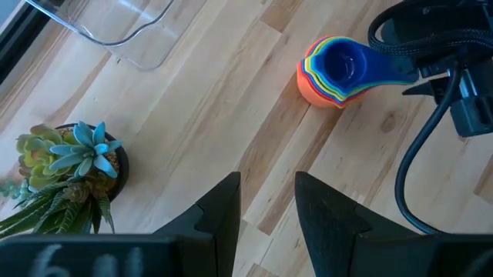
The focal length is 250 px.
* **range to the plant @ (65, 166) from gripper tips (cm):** 23.3
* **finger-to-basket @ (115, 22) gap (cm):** 35.3
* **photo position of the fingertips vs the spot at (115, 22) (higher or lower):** lower
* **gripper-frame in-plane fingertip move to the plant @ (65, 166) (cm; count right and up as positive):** (-19.1, -5.2)
